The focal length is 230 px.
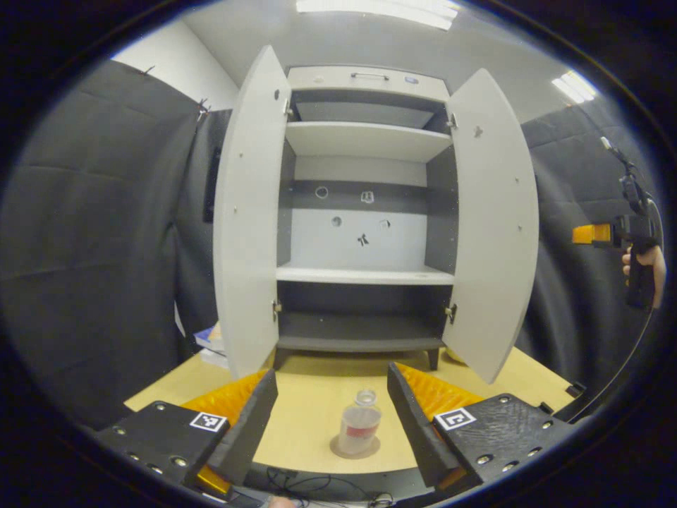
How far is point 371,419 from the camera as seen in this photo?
0.254 metres

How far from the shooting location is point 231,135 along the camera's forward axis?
0.835 ft

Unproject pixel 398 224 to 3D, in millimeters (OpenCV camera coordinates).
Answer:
(221, -124, 798)

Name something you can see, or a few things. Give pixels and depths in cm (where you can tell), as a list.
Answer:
- round coaster [374, 446]
- cabinet [367, 233]: 80.3 cm

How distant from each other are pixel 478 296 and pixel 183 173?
1.489 m

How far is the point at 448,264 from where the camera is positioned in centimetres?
64.7

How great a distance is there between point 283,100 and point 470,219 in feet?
1.936

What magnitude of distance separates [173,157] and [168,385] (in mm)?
1274

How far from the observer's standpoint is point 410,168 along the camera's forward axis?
0.766 metres

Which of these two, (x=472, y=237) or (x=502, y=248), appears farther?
(x=472, y=237)

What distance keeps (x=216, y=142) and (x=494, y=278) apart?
1469 millimetres

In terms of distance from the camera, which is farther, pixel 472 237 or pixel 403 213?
pixel 403 213

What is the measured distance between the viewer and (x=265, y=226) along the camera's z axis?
1.517 feet

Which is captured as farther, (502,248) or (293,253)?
(293,253)

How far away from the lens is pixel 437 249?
723mm

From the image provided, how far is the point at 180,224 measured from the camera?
98.6cm

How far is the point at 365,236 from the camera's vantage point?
80.5 cm

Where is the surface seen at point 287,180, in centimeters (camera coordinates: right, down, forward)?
(-16.1, -27.0, 67.8)
